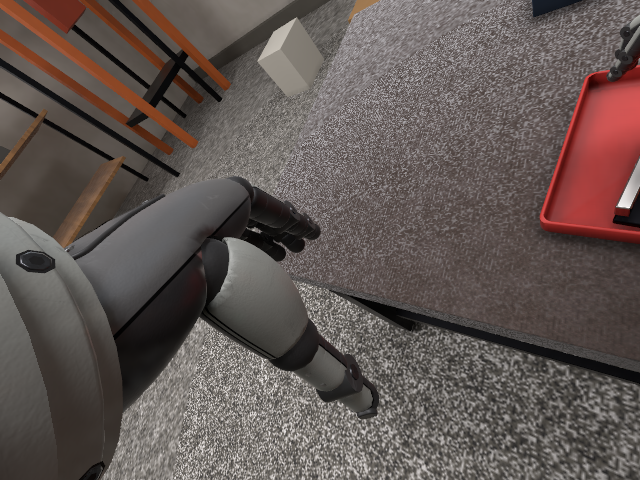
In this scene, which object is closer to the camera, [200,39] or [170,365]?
[170,365]

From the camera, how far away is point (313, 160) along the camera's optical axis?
0.69 metres

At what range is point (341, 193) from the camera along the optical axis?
578 mm

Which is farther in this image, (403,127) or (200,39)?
(200,39)

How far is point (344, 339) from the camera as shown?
53.22 inches

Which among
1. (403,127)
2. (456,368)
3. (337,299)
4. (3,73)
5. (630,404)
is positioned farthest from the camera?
(3,73)

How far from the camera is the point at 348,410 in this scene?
1199 millimetres

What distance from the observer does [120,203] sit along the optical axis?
4933mm

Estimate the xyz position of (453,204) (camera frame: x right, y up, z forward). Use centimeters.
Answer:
(19.8, 5.3, 42.5)

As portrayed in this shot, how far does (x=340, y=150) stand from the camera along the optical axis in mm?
642

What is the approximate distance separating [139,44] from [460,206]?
5.31 m

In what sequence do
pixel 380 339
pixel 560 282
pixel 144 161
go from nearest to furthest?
pixel 560 282 → pixel 380 339 → pixel 144 161

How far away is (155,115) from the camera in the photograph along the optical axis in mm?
3529

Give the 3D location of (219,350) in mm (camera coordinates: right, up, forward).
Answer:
(-643, -707, 1835)

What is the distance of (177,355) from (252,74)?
3.53m

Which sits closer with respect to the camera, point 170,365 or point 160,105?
point 170,365

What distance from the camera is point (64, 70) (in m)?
4.27

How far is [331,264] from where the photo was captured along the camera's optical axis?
51.3cm

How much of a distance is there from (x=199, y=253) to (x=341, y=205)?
503 millimetres

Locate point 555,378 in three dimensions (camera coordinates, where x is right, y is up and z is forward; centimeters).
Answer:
(72.1, -42.4, 87.7)

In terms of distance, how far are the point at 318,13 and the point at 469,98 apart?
3792 millimetres

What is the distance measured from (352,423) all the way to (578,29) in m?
1.32

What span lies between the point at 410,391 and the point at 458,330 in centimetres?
37.0
